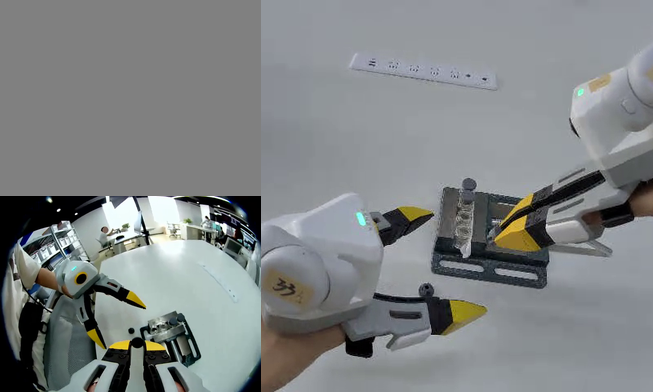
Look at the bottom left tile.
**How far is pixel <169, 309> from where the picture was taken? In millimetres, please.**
266 millimetres

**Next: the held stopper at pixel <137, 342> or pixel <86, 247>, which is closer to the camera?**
the held stopper at pixel <137, 342>

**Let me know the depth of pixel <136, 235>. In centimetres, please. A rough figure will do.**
63 centimetres

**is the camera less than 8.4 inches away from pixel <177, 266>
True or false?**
false

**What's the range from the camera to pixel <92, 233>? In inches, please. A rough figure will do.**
101 inches

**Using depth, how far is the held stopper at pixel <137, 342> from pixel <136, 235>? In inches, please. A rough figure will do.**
32 inches

